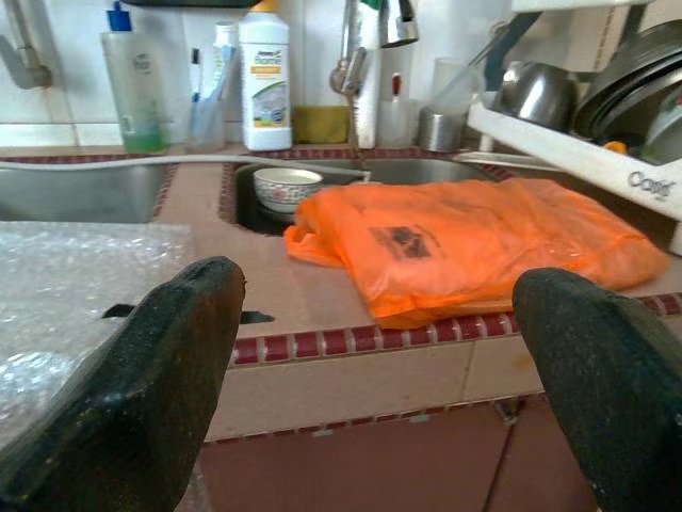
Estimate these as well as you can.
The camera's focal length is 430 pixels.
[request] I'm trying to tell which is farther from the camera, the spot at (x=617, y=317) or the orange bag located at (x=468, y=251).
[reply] the orange bag located at (x=468, y=251)
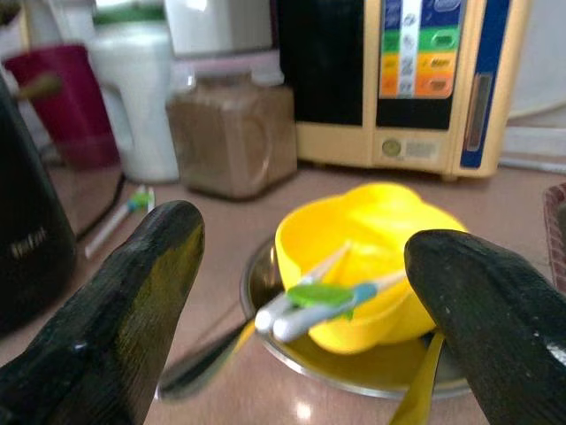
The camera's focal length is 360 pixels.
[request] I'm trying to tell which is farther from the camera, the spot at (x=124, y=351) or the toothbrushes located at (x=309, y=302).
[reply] the toothbrushes located at (x=309, y=302)
